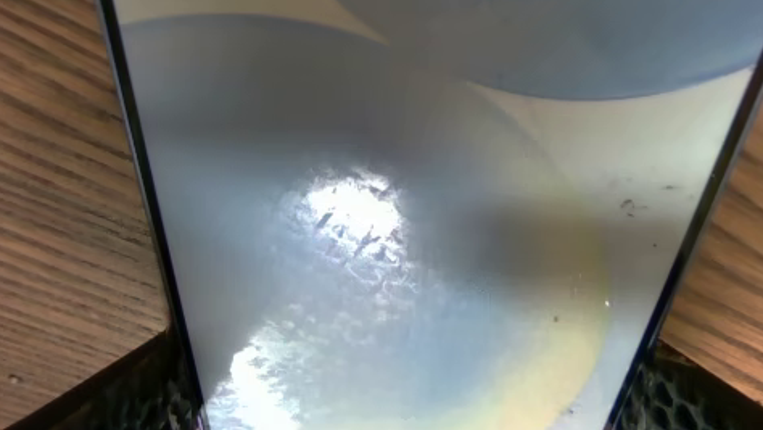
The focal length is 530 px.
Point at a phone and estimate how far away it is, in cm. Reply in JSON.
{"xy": [445, 68], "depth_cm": 5.9}
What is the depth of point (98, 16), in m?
0.07
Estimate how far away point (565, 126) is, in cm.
6.1
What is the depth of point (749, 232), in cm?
8.3
